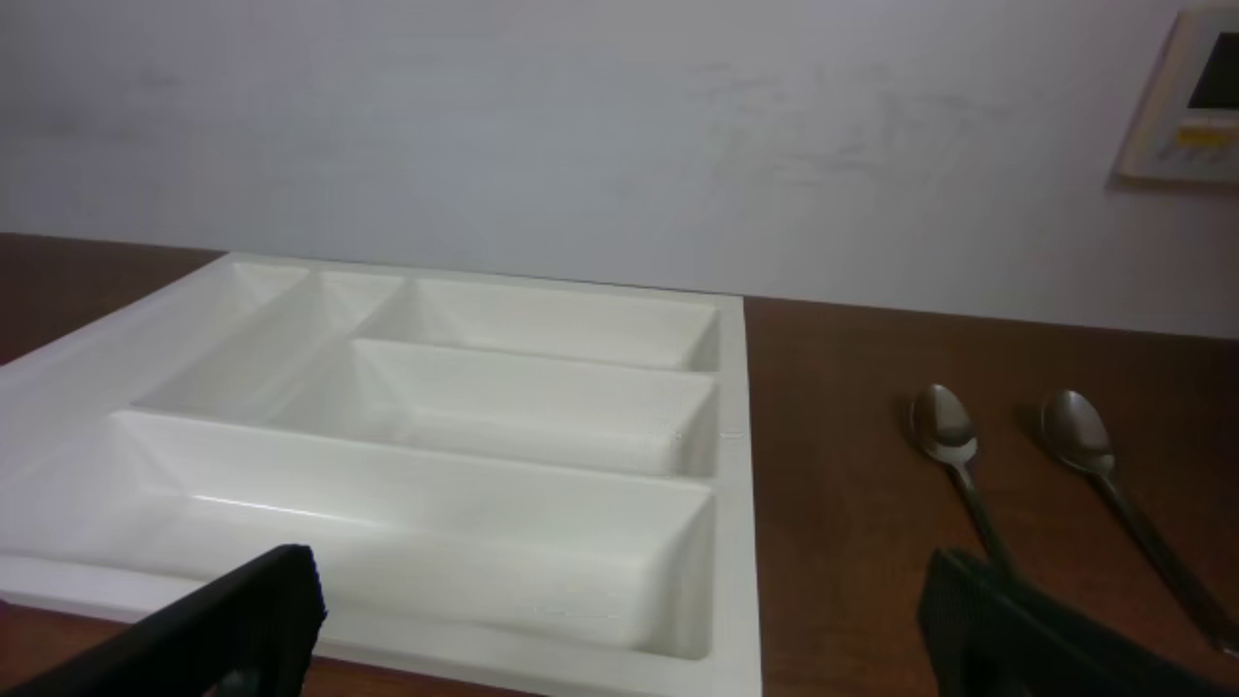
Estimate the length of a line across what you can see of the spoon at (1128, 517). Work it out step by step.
Real span ≈ 16.7 cm
Opposite edges: (1050, 396), (1204, 634)
Apparent span = sqrt((1204 - 1050)^2 + (634 - 396)^2) = 283 px
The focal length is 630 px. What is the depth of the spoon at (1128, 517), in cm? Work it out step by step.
Distance = focal length * real span / apparent span = 630 * 16.7 / 283 = 37.2 cm
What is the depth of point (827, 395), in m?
0.46
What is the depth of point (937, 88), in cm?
52.1
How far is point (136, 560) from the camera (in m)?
0.31
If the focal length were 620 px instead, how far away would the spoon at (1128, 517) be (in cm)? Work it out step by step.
Distance = focal length * real span / apparent span = 620 * 16.7 / 283 = 36.6 cm
